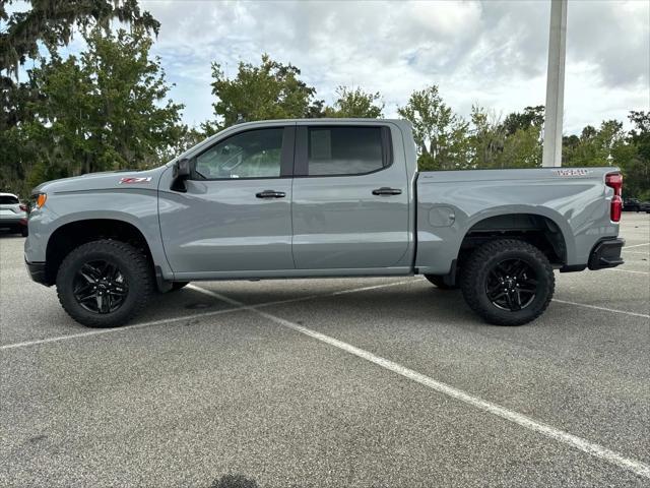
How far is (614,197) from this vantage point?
4445 millimetres

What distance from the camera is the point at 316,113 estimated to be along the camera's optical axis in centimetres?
5716

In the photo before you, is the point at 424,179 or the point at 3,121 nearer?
the point at 424,179

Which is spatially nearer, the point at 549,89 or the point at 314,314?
the point at 314,314

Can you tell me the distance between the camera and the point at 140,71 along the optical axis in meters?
23.9

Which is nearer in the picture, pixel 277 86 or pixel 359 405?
pixel 359 405

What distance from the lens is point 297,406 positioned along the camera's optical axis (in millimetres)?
2879

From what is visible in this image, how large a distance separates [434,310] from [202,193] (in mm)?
2742

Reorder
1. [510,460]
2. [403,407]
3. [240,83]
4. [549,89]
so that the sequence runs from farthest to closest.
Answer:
[240,83] > [549,89] > [403,407] > [510,460]

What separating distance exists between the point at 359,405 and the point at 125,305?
8.78ft

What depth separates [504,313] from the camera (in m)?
4.48

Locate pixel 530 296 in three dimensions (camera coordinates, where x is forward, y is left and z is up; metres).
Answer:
(4.56, -1.98, -0.50)

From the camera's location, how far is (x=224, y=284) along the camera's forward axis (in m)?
6.85

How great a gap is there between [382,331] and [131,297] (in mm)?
2378

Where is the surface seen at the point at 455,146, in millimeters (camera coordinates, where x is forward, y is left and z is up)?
(28906, -7945, 5905)

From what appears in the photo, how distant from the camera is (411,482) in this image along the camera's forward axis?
2141mm

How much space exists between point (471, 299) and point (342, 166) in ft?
5.78

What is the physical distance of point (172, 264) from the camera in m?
4.46

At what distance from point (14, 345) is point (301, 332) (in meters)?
2.48

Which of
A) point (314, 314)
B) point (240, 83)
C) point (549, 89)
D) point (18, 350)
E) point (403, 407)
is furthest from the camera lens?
point (240, 83)

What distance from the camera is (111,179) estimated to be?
4418 millimetres

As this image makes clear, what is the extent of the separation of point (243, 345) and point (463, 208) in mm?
2352

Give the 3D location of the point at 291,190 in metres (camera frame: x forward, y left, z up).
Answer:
(4.40, 0.31, 0.49)
